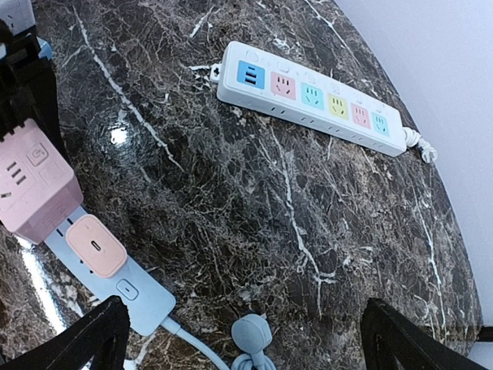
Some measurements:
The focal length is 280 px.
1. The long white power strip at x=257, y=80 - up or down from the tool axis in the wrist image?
up
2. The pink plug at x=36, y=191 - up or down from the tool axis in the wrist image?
up
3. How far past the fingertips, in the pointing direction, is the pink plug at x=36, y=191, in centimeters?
5.9 cm
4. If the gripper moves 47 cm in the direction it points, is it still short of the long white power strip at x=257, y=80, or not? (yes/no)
no
